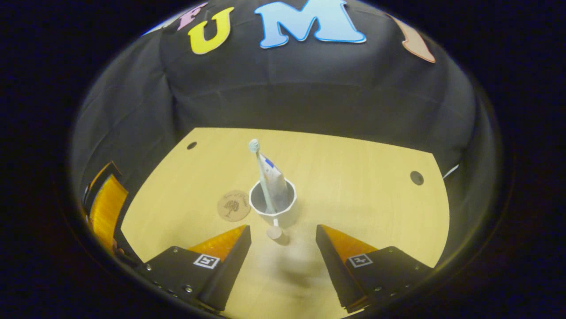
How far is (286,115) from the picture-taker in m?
0.507

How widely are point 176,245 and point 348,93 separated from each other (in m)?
0.664

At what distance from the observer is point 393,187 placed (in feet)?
0.887

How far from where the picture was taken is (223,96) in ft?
1.848

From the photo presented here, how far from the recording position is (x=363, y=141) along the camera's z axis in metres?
0.407

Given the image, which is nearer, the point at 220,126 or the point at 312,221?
the point at 312,221

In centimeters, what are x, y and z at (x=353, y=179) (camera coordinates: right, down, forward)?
(17.7, 1.6, 31.3)

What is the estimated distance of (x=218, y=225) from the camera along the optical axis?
0.926 feet

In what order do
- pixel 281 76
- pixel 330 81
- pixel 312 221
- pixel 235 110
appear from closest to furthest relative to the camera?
pixel 312 221 → pixel 330 81 → pixel 281 76 → pixel 235 110

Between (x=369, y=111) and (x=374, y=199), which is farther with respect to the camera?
(x=369, y=111)

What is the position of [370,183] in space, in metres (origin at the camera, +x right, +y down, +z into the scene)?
(0.214, 0.027, 0.294)

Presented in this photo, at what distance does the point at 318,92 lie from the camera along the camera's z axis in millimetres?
383

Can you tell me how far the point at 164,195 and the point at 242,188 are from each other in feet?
0.941

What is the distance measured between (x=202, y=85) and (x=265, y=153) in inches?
23.45

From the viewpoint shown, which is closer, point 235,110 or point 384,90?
point 384,90

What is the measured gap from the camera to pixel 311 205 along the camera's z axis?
0.287 m

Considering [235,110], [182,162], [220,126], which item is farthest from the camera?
[220,126]

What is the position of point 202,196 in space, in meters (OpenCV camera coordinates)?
(-0.204, 0.070, 0.344)

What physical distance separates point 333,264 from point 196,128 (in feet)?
2.843

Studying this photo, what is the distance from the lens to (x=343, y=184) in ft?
1.018

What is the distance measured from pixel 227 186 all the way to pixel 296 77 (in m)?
0.430

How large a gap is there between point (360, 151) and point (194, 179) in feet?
1.660

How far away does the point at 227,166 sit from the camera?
413 millimetres
